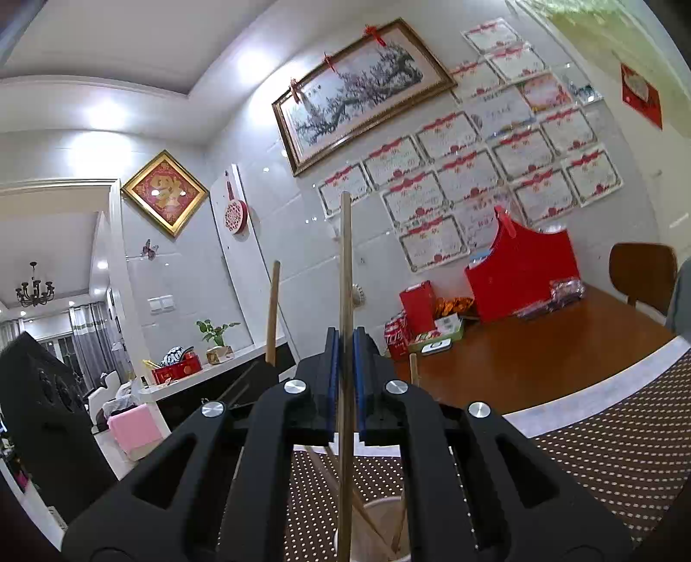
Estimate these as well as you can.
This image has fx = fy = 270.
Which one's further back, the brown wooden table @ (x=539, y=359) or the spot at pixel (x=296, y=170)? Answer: That would be the spot at pixel (x=296, y=170).
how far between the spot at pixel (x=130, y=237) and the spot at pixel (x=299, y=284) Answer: Estimated: 1063 millimetres.
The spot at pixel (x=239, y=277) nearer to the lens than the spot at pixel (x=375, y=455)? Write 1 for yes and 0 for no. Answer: 0
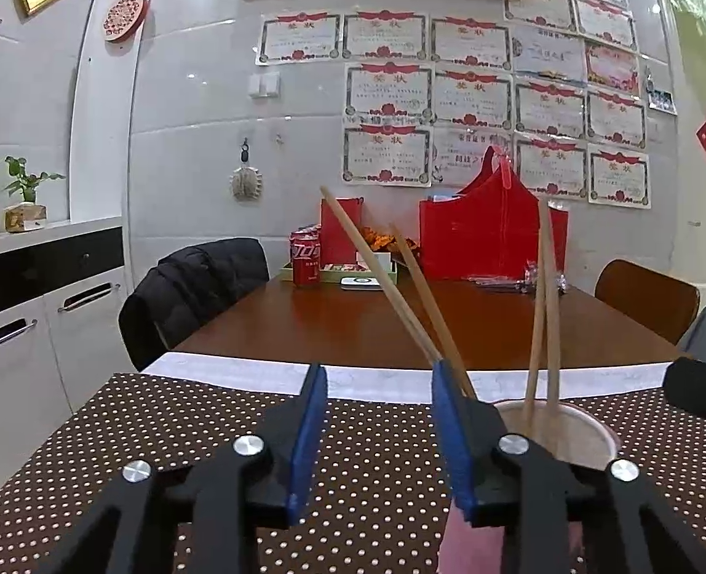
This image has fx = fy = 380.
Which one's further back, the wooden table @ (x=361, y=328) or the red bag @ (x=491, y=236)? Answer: That would be the red bag.
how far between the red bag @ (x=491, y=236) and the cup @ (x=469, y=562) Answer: Estimated: 886 millimetres.
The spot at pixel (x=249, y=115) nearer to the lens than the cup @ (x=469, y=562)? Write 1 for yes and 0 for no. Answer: 0
